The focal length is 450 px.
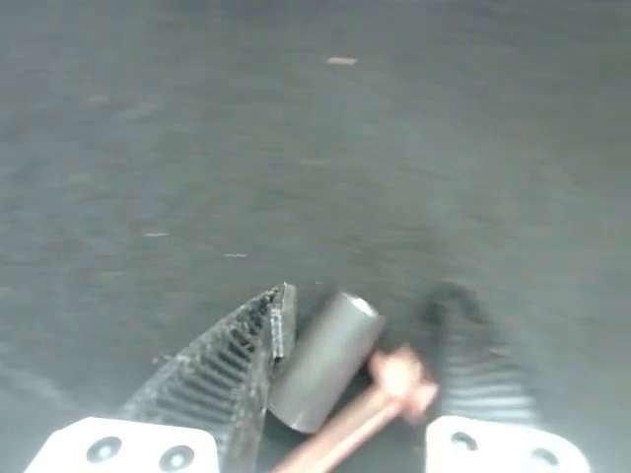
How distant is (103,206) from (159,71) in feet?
0.161

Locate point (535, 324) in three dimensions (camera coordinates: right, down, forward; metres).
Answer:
(0.065, 0.027, 0.130)

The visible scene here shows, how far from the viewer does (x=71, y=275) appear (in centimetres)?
14.9

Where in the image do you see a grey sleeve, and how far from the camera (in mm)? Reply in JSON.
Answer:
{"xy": [323, 364], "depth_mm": 115}

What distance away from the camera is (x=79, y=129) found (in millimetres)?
153

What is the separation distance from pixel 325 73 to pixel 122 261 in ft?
0.295

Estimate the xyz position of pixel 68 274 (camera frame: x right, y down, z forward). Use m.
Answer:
(-0.080, 0.014, 0.149)

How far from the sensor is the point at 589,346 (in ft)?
0.420

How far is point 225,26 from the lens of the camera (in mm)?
149

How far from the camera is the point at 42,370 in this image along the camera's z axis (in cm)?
14.7

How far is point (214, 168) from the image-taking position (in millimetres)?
146

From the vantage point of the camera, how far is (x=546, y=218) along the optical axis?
0.132 meters

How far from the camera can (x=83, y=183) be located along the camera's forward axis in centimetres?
15.1

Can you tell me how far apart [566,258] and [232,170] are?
0.343 feet

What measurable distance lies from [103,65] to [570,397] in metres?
0.180

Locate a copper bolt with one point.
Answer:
(394, 379)
